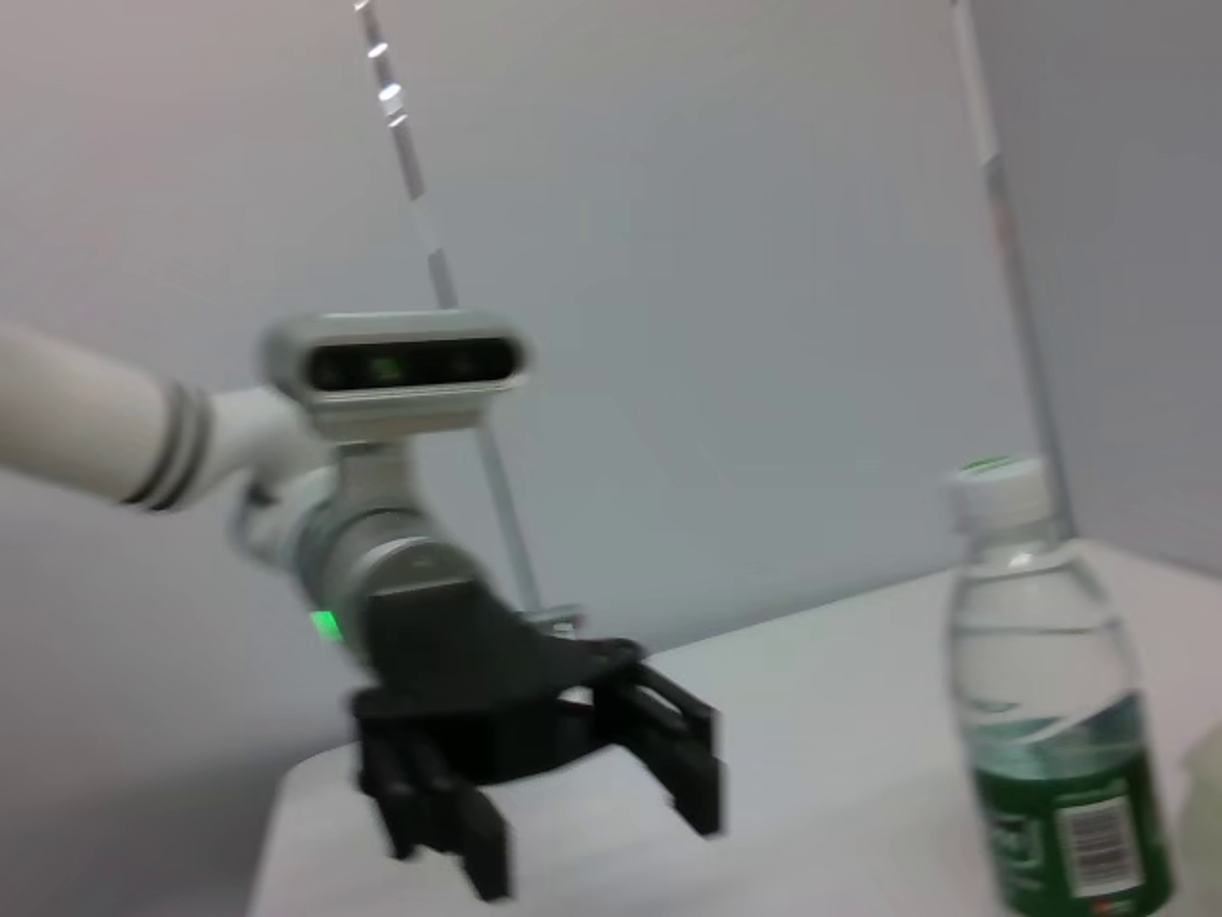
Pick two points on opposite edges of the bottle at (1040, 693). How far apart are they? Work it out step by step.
True span ≈ 5.6 cm
Opposite edges: (957, 709), (1135, 677)
Apparent span = √((1135 − 957)² + (709 − 677)²) = 181 px
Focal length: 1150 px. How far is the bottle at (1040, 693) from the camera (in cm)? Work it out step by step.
Distance from the camera = focal length × true span / apparent span = 1150 × 5.6 / 181 = 35.6 cm
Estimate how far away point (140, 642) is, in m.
0.783
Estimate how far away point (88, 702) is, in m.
0.783
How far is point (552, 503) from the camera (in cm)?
82.0
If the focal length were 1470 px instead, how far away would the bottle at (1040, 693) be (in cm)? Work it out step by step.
Distance from the camera = focal length × true span / apparent span = 1470 × 5.6 / 181 = 45.5 cm
